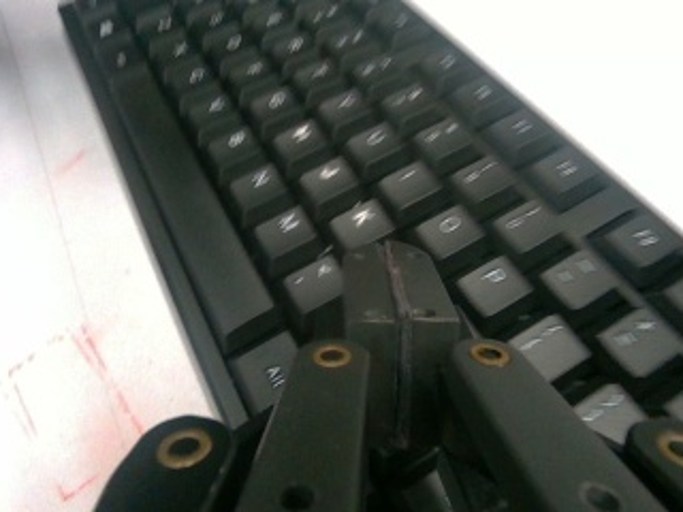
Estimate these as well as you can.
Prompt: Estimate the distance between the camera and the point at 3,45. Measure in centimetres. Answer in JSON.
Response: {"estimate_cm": 21.3}

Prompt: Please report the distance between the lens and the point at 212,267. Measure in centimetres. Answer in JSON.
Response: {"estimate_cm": 12.6}

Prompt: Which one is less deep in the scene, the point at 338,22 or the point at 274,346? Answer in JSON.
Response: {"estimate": "point at 274,346"}

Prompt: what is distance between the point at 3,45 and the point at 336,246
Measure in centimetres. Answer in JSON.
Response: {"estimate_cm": 20.1}

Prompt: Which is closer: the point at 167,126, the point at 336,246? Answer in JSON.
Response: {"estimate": "point at 336,246"}

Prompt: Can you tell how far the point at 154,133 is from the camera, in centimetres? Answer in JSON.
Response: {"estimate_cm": 15.5}

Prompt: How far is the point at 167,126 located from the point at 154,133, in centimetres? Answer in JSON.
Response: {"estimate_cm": 0.5}

